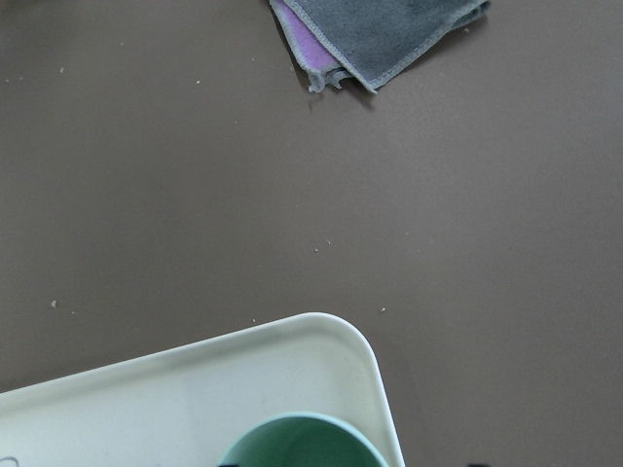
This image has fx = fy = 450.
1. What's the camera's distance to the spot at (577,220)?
Approx. 10.2 inches
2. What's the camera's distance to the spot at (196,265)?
Approx. 11.1 inches
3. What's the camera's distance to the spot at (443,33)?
Approx. 11.5 inches
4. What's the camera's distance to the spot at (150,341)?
Approx. 10.7 inches
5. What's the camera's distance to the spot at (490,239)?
Approx. 10.3 inches
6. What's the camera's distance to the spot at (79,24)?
Approx. 13.7 inches
